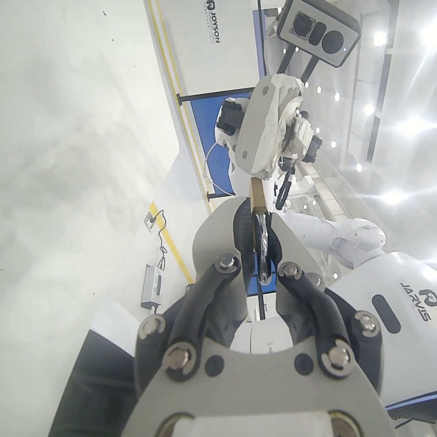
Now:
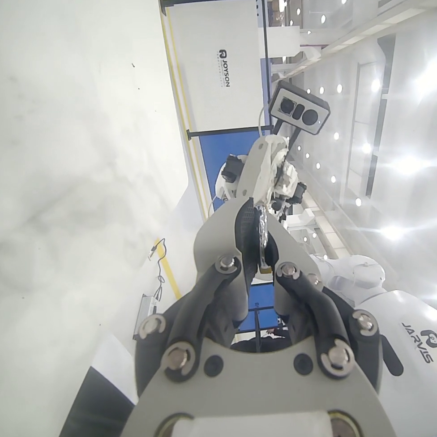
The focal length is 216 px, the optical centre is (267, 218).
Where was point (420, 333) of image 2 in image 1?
[418, 292]
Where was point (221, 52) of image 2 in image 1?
[208, 3]
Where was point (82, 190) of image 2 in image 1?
[56, 154]
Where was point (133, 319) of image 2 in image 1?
[139, 288]
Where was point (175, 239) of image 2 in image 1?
[174, 209]
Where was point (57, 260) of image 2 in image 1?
[37, 229]
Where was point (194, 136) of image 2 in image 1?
[185, 100]
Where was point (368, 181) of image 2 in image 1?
[369, 145]
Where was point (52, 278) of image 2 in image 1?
[33, 248]
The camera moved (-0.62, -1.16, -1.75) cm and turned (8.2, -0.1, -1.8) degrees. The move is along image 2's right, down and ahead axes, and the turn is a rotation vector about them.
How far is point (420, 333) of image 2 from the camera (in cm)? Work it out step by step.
Same point in image 1: (418, 292)
Lens distortion: too large to triangulate
Estimated depth ≈ 37.0 cm
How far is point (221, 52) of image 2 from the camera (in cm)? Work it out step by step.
Same point in image 1: (208, 3)
Lens distortion: too large to triangulate
Estimated depth ≈ 245.8 cm
